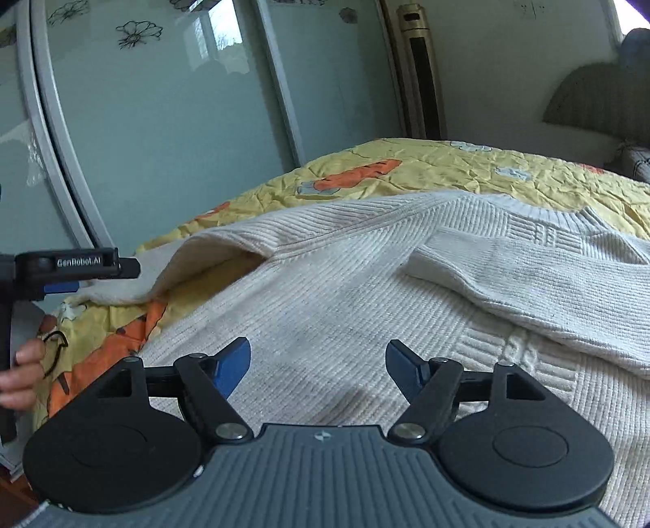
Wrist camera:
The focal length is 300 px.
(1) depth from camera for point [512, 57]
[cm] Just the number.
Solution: 85
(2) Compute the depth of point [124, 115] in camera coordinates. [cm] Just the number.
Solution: 58
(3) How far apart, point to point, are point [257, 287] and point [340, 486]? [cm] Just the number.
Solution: 24
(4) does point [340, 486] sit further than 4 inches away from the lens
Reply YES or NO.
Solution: NO
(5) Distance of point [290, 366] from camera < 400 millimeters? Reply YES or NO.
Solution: YES
